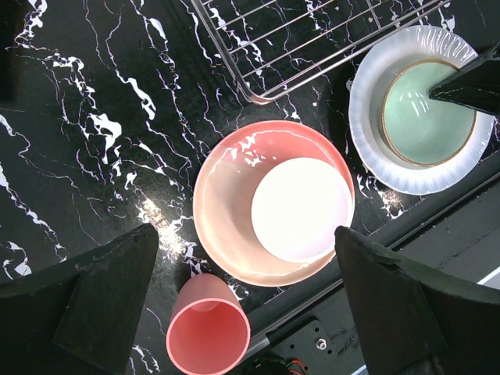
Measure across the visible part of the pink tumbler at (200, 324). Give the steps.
Physical size: about 7.7 cm
Opposite edges: (171, 317), (249, 337)
Size in pixels = sqrt((249 - 171)^2 + (337 - 317)^2) = 81 px
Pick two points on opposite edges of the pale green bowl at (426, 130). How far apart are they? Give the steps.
Physical size: about 12.2 cm
Opposite edges: (405, 69), (446, 161)
Size in pixels = sqrt((446 - 405)^2 + (161 - 69)^2) = 101 px
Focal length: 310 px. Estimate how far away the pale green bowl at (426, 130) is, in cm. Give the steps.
Distance = focal length * physical size / size in pixels = 310 * 12.2 / 101 = 37.4 cm
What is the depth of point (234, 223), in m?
0.378
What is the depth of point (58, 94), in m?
0.335
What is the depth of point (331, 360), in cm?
42.6
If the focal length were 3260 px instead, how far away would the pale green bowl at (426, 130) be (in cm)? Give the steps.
Distance = focal length * physical size / size in pixels = 3260 * 12.2 / 101 = 393.8 cm
